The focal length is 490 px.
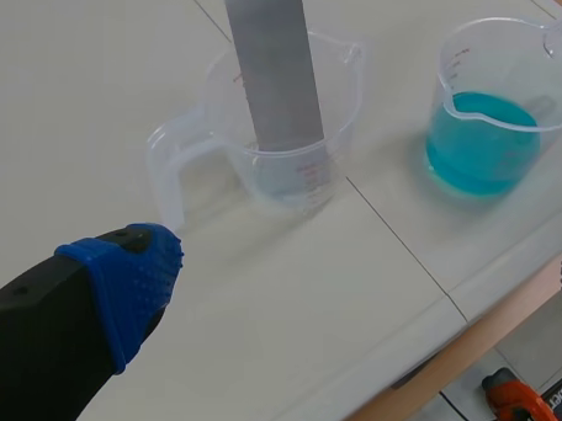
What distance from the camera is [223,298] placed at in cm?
31.1

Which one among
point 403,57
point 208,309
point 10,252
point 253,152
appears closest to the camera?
point 253,152

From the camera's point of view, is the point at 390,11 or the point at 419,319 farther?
the point at 390,11

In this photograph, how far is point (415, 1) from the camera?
1.431ft

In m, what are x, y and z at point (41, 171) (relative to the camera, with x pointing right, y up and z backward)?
(-0.173, 0.028, -0.370)

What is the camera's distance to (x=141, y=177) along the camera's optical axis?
0.361 m

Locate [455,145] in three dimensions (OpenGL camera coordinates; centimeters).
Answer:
(11.0, 4.1, -30.0)

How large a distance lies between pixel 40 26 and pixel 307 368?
37.5 centimetres

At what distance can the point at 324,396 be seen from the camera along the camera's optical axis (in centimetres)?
27.5

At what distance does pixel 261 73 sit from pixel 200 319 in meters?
0.158

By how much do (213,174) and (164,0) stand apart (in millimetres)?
197

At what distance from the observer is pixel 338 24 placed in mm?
427

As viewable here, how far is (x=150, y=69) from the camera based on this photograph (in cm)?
41.3

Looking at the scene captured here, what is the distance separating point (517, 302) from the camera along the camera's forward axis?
0.519 m

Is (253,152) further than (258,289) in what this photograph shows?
No

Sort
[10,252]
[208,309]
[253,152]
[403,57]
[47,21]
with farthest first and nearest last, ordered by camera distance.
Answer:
[47,21]
[403,57]
[10,252]
[208,309]
[253,152]

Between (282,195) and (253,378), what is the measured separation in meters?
0.122

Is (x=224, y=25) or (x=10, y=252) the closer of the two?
(x=10, y=252)

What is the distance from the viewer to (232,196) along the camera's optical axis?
13.67 inches

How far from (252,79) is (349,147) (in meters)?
0.090

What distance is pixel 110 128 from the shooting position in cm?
38.6

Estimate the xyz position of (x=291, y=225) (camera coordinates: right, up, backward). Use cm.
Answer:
(0.8, -1.1, -33.2)

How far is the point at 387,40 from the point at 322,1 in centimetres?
7.4
